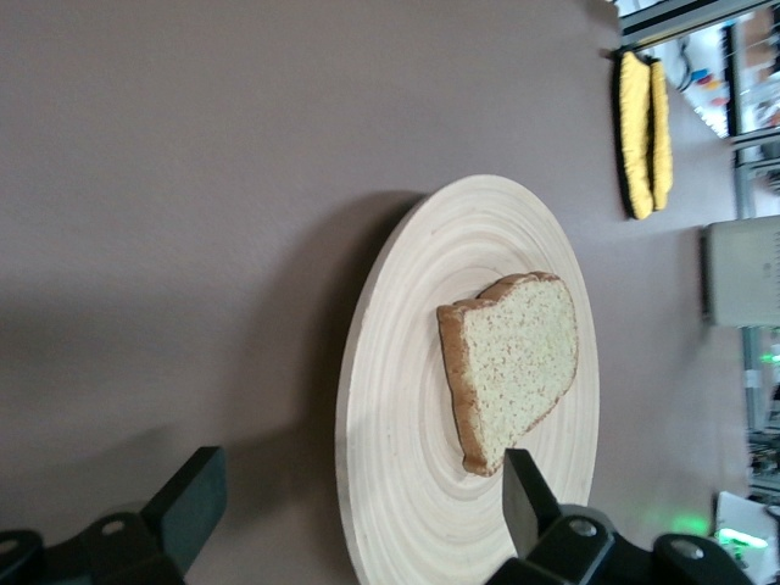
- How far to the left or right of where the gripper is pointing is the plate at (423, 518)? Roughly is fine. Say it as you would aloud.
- right by one inch
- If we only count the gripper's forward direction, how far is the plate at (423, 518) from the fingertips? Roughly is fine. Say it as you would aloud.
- four inches
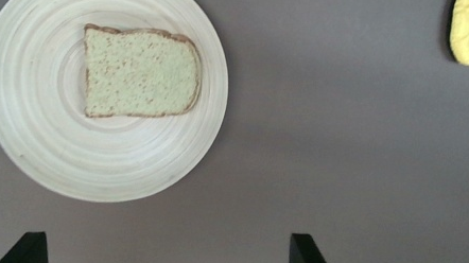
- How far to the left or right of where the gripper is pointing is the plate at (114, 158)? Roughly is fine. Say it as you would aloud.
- left by four inches
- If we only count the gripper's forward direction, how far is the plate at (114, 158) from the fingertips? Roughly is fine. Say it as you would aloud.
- fifteen inches
